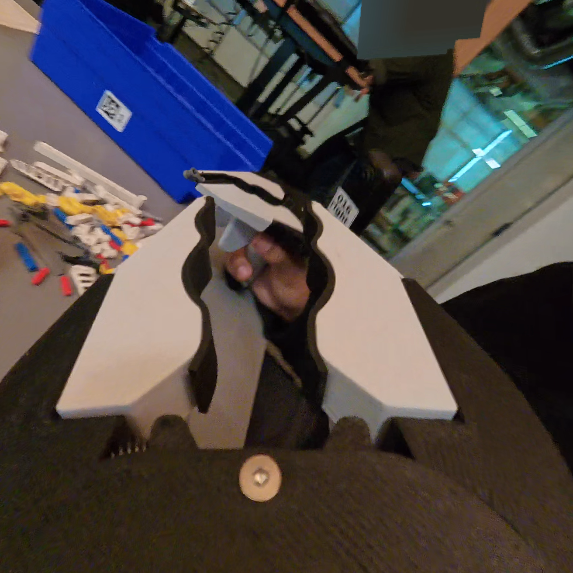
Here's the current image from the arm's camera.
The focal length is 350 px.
Distance of pixel column 506, row 426 from the lens, in meters?
Answer:
It's 0.067 m away.
Looking at this photo, is pixel column 3, row 310 farther from the camera than pixel column 126, row 269? (Y/N)
Answer:
Y
What's the depth of pixel column 119, row 67 in this frame, in meters?
Answer:
Estimated at 0.358 m.
is pixel column 163, row 319 further away than 0.05 m from cam
(Y/N)
Answer:
Y
